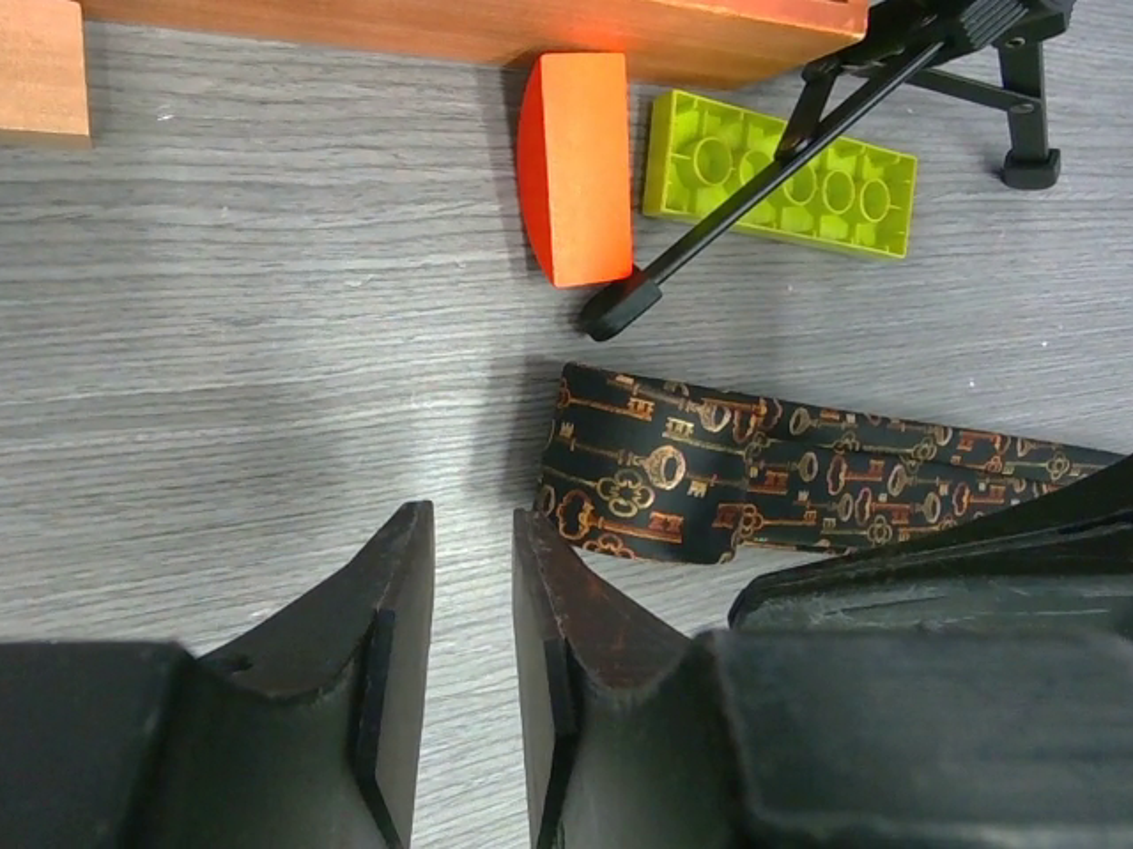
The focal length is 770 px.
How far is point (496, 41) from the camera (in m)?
0.176
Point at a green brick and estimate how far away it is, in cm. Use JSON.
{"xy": [838, 207], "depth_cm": 23.2}
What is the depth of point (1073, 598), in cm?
13.9
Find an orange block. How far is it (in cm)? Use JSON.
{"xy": [572, 124], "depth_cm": 18.4}
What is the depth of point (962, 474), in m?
0.275
